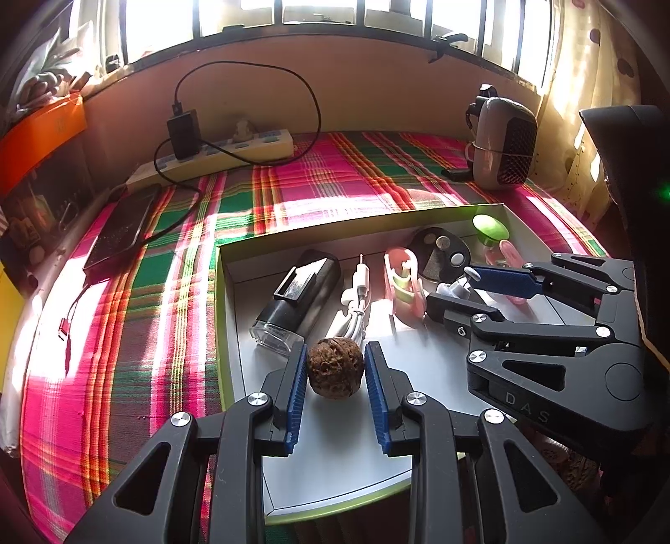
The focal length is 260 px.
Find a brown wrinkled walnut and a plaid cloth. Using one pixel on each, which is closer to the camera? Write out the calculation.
Brown wrinkled walnut: pixel (336, 365), depth ~ 10.8 cm
Plaid cloth: pixel (138, 359), depth ~ 13.0 cm
Compare the depths: 10.8 < 13.0
Closer: brown wrinkled walnut
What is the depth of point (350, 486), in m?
0.09
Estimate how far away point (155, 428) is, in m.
0.10
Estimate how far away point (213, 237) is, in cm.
20.6
